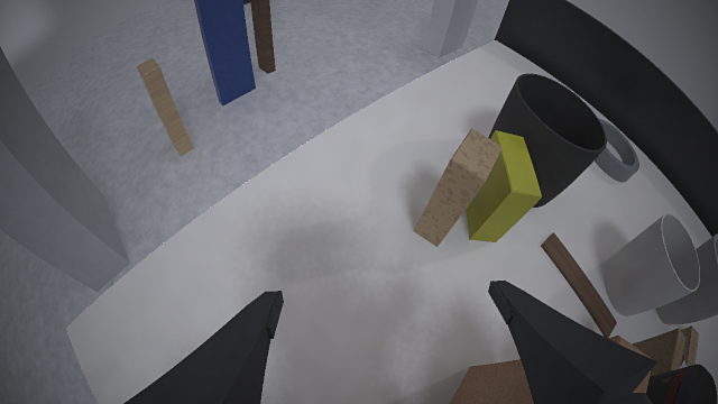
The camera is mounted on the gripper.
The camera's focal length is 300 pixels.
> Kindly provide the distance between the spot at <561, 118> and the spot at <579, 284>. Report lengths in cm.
16.1
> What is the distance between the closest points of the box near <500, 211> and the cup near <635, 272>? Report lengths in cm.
12.7
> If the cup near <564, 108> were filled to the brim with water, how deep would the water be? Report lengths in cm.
8.0
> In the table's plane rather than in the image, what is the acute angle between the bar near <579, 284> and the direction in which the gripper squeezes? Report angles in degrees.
59
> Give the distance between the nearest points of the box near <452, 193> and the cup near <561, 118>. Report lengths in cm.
5.4
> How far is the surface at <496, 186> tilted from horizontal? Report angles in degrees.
90
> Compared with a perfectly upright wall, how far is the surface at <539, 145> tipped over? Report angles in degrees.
0
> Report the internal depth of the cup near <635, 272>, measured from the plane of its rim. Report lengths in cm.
7.2
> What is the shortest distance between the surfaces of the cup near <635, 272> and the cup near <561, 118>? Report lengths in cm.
8.3
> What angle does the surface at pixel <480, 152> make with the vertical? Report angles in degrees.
90
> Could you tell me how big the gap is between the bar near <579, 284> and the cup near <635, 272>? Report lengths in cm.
1.1
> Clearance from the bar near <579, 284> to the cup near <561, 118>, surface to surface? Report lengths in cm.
2.9
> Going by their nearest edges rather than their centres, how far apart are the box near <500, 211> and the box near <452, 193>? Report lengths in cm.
1.0
